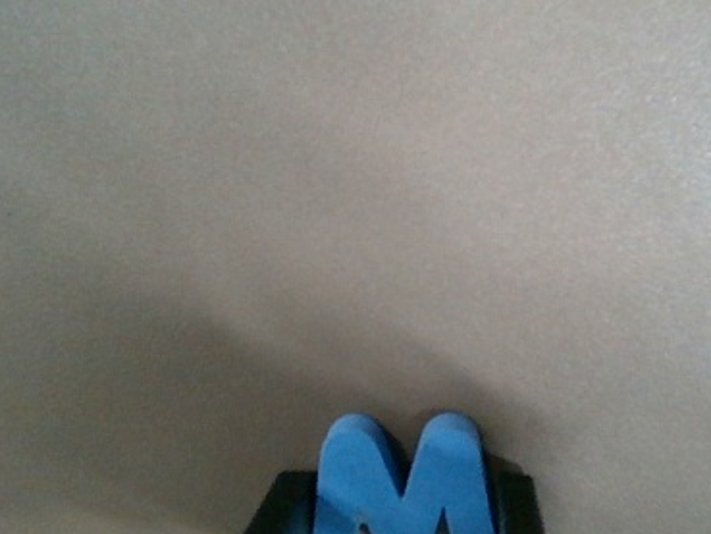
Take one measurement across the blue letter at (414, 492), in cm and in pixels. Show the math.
Physical size: about 3.2 cm
Edge pixels: (316, 492), (486, 492)
Apparent size = 486 - 316 = 170 px
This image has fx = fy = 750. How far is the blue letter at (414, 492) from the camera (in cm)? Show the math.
Distance from the camera = focal length * physical size / apparent size = 750 * 3.2 / 170 = 14.1 cm
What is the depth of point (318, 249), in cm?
14.4
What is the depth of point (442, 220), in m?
0.143
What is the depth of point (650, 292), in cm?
14.7
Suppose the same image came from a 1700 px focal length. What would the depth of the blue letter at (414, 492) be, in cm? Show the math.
Distance from the camera = focal length * physical size / apparent size = 1700 * 3.2 / 170 = 32.0 cm
